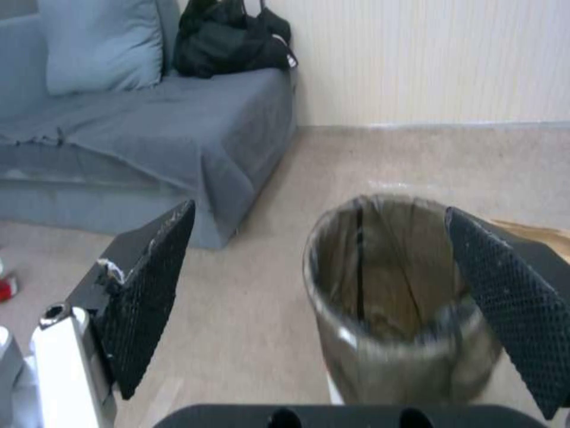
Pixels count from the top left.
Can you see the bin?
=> yes
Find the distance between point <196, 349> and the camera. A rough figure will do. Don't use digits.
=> twenty-seven inches
